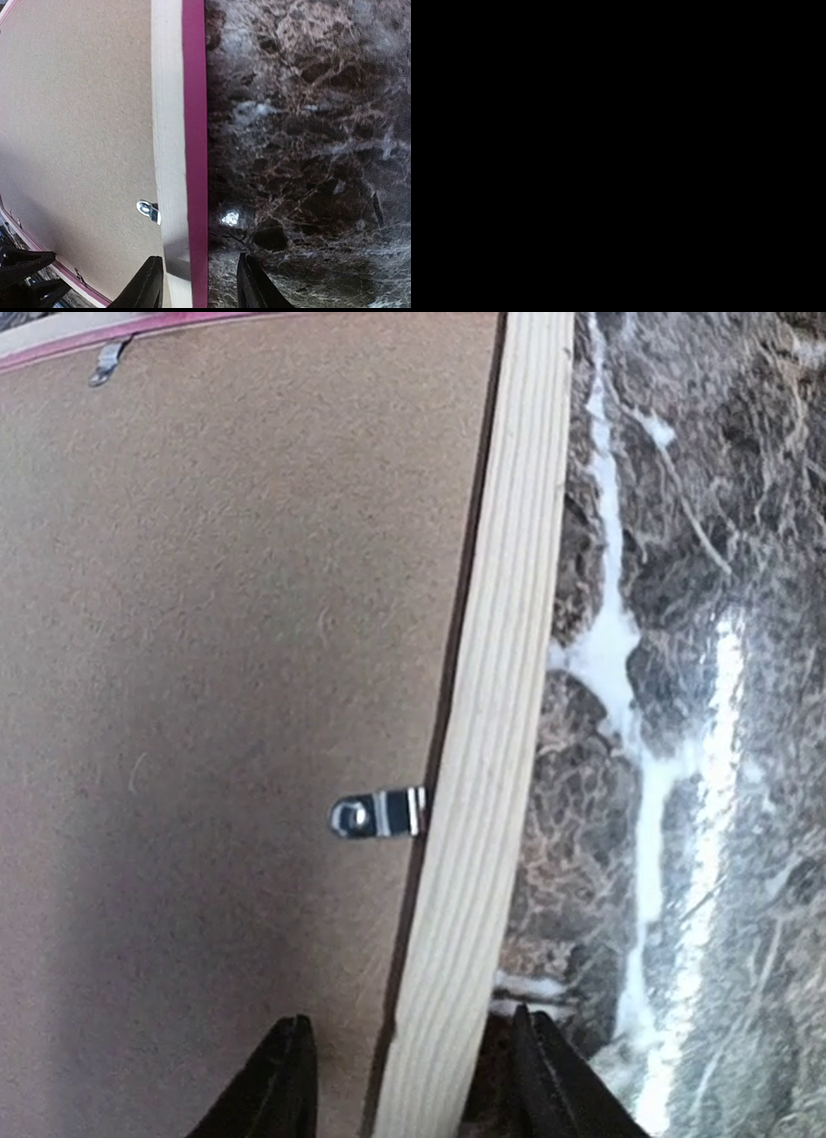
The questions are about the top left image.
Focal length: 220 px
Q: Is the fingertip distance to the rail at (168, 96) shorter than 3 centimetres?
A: nope
